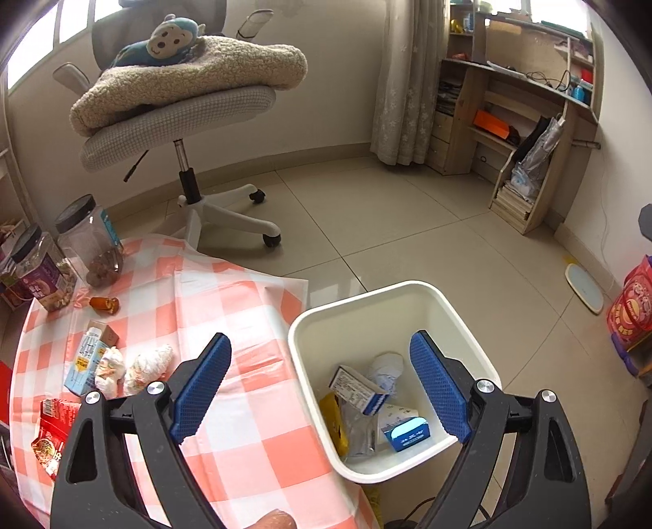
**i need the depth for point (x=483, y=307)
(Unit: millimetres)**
642

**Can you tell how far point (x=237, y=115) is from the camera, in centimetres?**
44.0

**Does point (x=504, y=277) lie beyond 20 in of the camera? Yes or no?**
yes

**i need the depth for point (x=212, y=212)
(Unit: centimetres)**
74.0

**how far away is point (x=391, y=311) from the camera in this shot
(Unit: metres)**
0.371

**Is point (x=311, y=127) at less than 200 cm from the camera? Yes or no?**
yes

